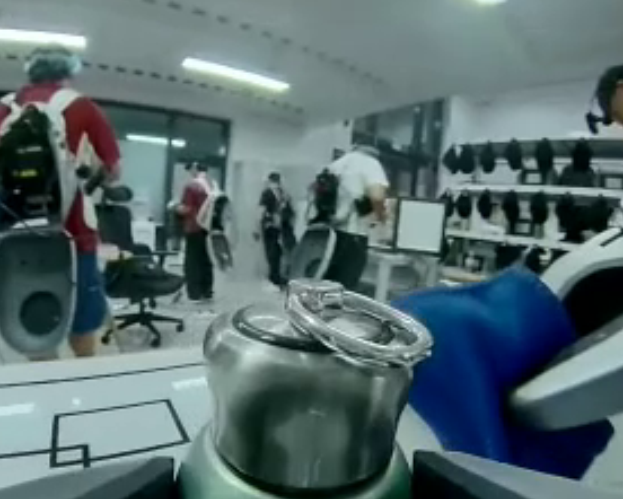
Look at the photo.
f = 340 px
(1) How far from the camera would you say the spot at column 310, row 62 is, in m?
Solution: 3.803 m
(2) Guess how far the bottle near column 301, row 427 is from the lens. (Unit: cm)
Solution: 6.1 cm
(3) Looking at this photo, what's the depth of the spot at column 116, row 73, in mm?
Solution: 4213 mm
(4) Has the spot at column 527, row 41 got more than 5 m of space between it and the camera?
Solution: no
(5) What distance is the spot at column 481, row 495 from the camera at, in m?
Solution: 0.057 m
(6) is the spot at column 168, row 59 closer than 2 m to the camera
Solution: no
